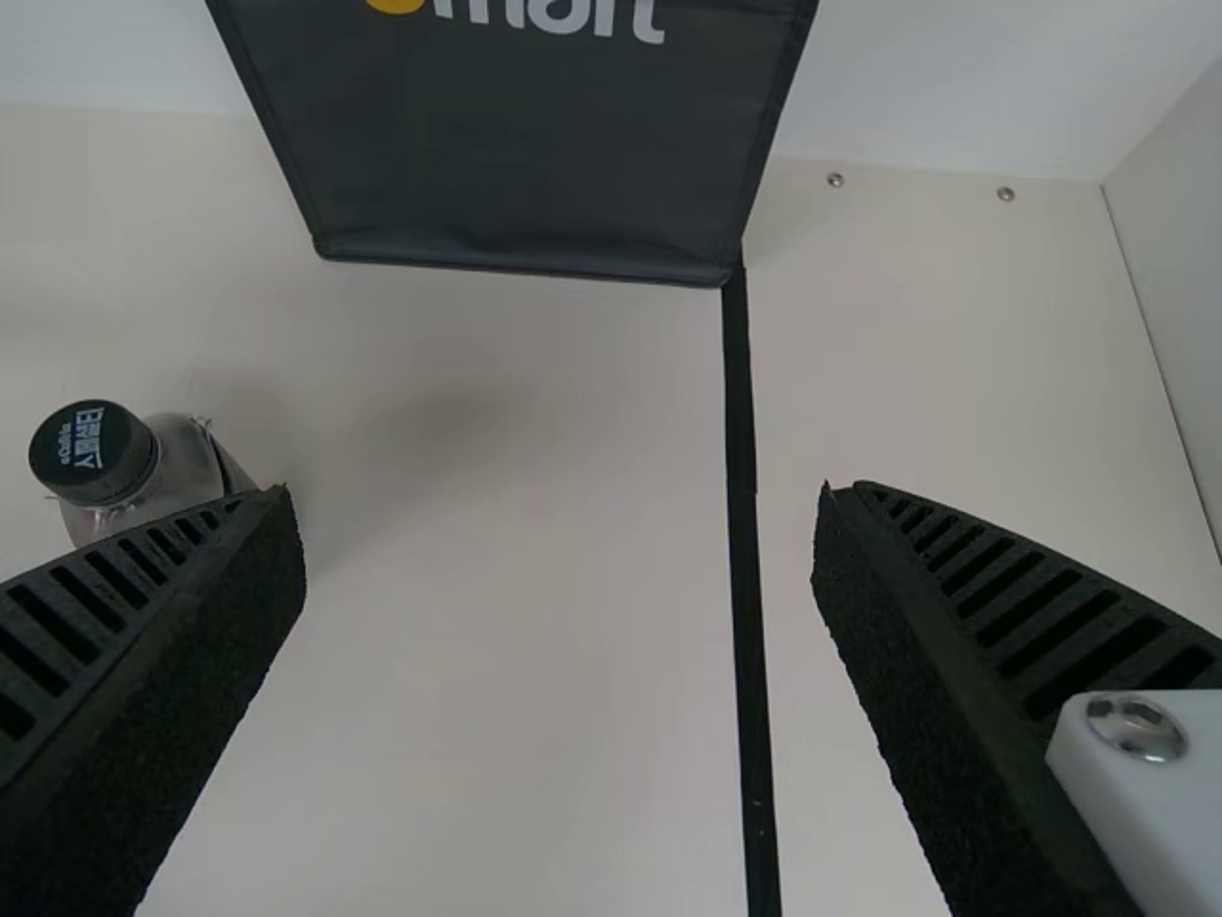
**Question:** Measure the width of the black cap at <90, 449> from the image.
**Answer:** about 4.1 centimeters

**Question:** Compute the norm of the vector from the bottle at <121, 472> to the black cap at <90, 449>.
**Answer:** about 1.4 centimeters

**Question:** The bottle at <121, 472> — depth?
**Answer:** about 28.5 centimeters

